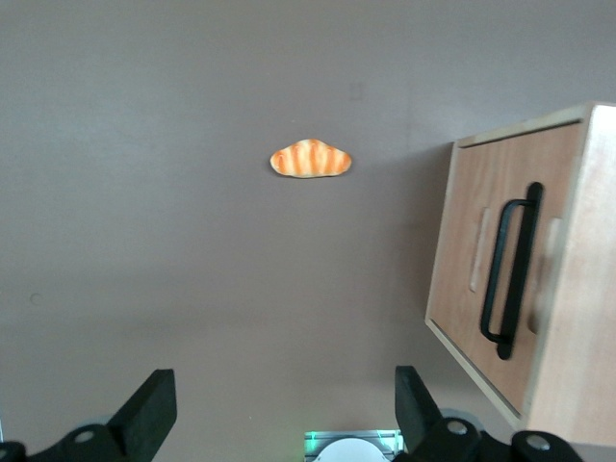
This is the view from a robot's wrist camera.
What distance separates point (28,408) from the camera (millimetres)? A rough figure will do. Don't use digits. seven hundred fifteen millimetres
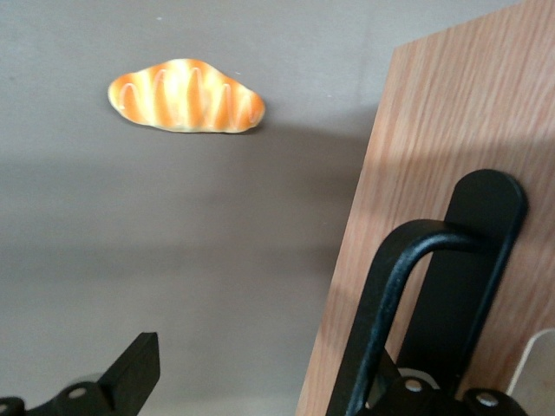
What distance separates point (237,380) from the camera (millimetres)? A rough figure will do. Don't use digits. four hundred twenty-four millimetres
